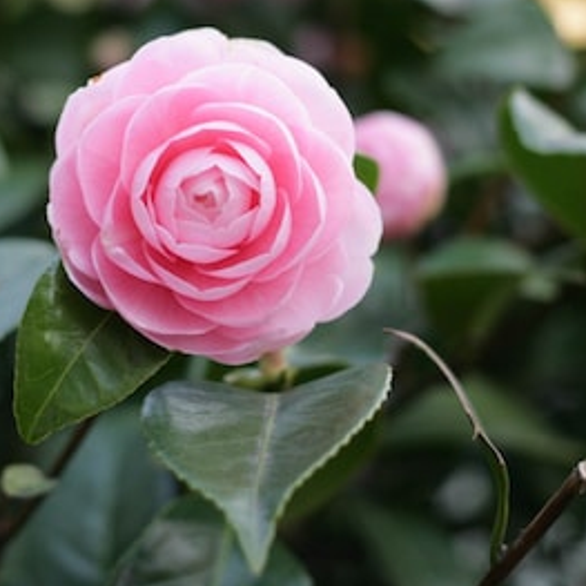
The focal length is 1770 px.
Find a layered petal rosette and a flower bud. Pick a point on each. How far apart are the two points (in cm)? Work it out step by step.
Layered petal rosette: at (212, 194), depth ≈ 39.1 cm
Flower bud: at (404, 170), depth ≈ 50.9 cm
Gap across the image ≈ 5.5 cm
Depth gap = 50.9 − 39.1 = 11.8 cm
Straight-line distance = √(gap across the image² + depth gap²) = √(5.5² + 11.8²) = 13.0 cm
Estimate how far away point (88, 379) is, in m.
0.388
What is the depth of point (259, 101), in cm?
39.5
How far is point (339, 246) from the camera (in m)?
0.398
